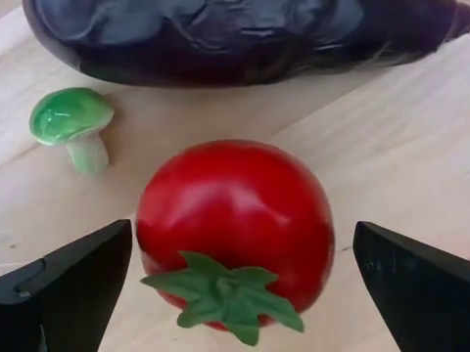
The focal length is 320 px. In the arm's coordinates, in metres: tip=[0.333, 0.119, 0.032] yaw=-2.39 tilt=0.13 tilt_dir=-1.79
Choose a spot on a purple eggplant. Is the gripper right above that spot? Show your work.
Purple eggplant: pixel (241, 39)
Where the gripper would land: (233, 234)
Error right in the image ≈ 0.003 m
Error up in the image ≈ 0.063 m
Image right, in the arm's axes = (cos(yaw), sin(yaw)) = (cos(-2.39), sin(-2.39)) = (-0.731, -0.683)
Image up, in the arm's axes = (-sin(yaw), cos(yaw)) = (0.683, -0.731)
Move = error right · image right + error up · image up = 0.003 · (-0.731, -0.683) + 0.063 · (0.683, -0.731) = (0.041, -0.048) m
Goal = tip + move = (0.333, 0.119) + (0.041, -0.048) = (0.374, 0.071) m
Length of the move = √(0.041² + (-0.048)²) = 0.063 m
Lined up (within 0.02 m)? 0.063 ≥ 0.02, so no
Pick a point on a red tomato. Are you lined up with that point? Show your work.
Red tomato: pixel (229, 230)
Where the gripper would land: (233, 234)
Error right in the image ≈ -0.003 m
Error up in the image ≈ 0.007 m
Image right, in the arm's axes = (cos(yaw), sin(yaw)) = (cos(-2.39), sin(-2.39)) = (-0.731, -0.683)
Image up, in the arm's axes = (-sin(yaw), cos(yaw)) = (0.683, -0.731)
Move = error right · image right + error up · image up = -0.003 · (-0.731, -0.683) + 0.007 · (0.683, -0.731) = (0.007, -0.003) m
Goal = tip + move = (0.333, 0.119) + (0.007, -0.003) = (0.340, 0.116) m
Length of the move = √(0.007² + (-0.003)²) = 0.008 m
Lined up (within 0.02 m)? 0.008 < 0.02, so yes
